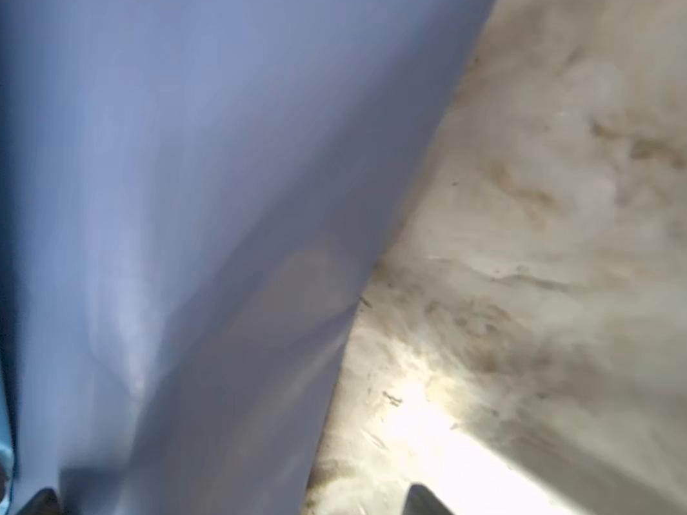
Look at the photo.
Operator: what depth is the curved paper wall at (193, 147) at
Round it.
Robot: Relative to the camera, the curved paper wall at (193, 147) sits at a depth of 6 centimeters.
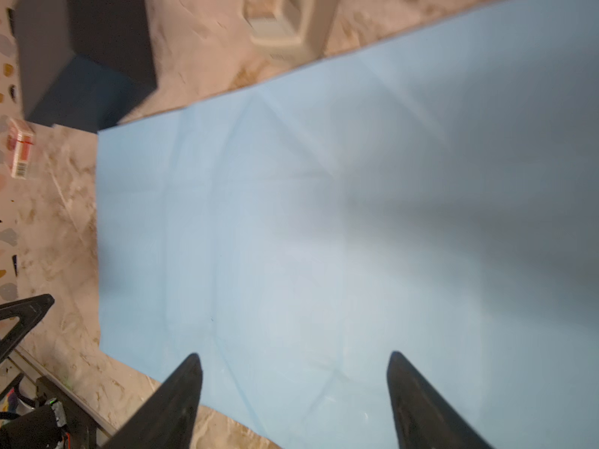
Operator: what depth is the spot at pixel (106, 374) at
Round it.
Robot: Relative to the camera, the spot at pixel (106, 374) sits at a depth of 34 centimeters.
